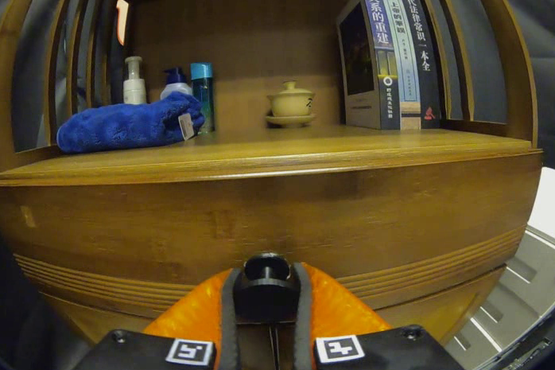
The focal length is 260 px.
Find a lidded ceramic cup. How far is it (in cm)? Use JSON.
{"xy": [290, 104], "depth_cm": 45.5}
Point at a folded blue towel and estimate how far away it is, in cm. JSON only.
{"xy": [126, 125], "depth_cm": 29.1}
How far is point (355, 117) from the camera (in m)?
0.430
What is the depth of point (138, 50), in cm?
51.2
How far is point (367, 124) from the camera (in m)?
0.385
